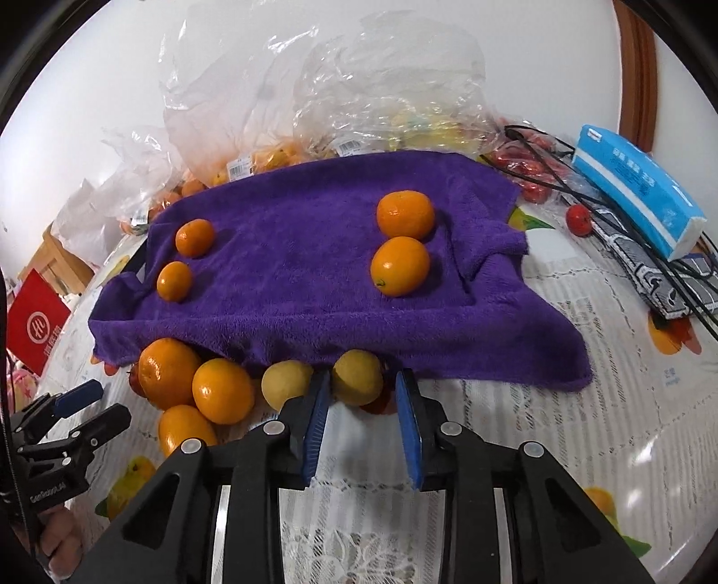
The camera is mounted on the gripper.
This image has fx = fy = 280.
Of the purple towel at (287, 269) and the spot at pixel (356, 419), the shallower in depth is the spot at pixel (356, 419).
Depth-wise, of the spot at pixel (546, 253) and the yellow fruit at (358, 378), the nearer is the yellow fruit at (358, 378).
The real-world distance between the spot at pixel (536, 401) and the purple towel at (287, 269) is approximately 17.7 centimetres.
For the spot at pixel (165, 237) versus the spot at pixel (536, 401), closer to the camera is the spot at pixel (536, 401).
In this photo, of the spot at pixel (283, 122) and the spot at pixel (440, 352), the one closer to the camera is the spot at pixel (440, 352).
